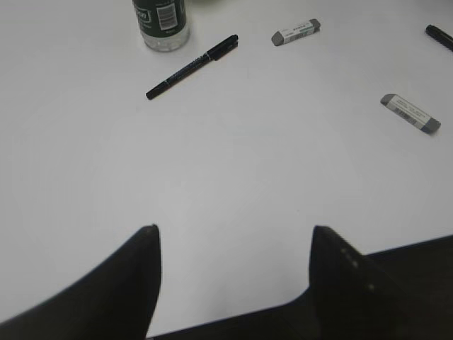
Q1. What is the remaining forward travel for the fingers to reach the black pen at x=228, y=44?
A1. approx. 14 in

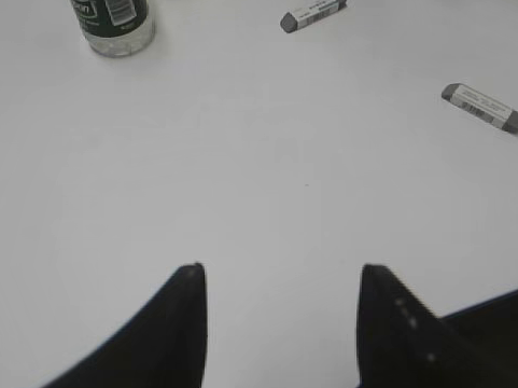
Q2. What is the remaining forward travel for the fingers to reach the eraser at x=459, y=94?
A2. approx. 12 in

